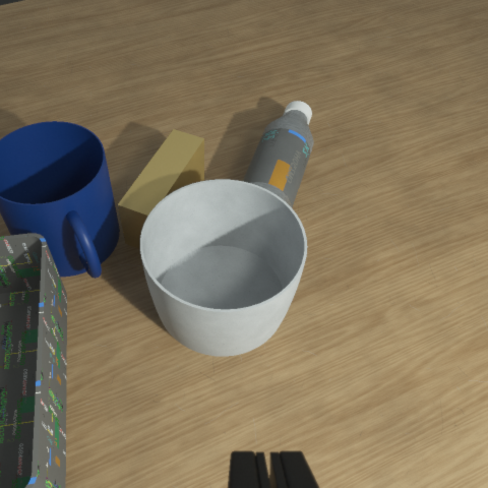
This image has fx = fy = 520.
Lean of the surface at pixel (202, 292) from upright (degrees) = 90
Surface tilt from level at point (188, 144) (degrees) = 0
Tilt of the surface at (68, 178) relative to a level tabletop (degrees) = 90
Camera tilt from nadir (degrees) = 38
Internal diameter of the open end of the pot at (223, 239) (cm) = 12
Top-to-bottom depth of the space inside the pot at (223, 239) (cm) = 8
